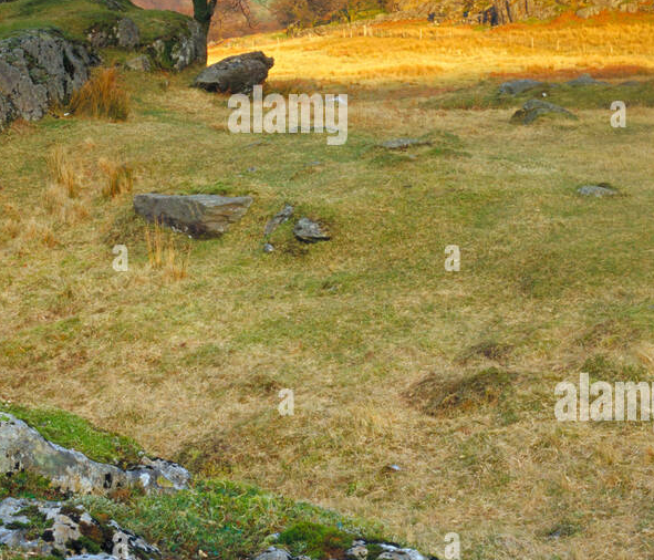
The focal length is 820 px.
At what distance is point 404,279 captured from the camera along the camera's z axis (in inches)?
513

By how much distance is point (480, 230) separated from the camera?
14094 millimetres

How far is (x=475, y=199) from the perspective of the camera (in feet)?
49.6

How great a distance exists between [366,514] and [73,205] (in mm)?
10136

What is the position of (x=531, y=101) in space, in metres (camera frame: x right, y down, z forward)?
(5.84, -5.14, 23.29)

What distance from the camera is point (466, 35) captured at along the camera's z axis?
166 feet

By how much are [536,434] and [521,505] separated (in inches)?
44.2

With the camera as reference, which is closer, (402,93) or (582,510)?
(582,510)

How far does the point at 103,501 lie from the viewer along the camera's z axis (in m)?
5.09

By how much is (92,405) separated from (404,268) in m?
5.31

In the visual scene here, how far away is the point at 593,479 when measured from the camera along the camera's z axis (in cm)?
836

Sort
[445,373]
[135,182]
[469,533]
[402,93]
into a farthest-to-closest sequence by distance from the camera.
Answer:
[402,93] > [135,182] > [445,373] > [469,533]

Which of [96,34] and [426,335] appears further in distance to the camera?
[96,34]

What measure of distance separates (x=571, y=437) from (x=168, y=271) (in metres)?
7.30

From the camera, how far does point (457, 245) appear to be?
13.8 m

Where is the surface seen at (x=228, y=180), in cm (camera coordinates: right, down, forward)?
(-200, -202, 1640)

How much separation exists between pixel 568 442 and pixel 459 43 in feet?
136

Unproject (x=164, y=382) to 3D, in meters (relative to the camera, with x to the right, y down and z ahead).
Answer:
(-2.18, 1.33, 11.12)

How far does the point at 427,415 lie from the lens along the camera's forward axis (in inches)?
382

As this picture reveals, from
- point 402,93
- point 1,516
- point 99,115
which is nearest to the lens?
point 1,516

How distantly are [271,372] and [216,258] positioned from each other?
12.2ft

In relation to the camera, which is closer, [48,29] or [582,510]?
[582,510]

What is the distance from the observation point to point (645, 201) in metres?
14.7
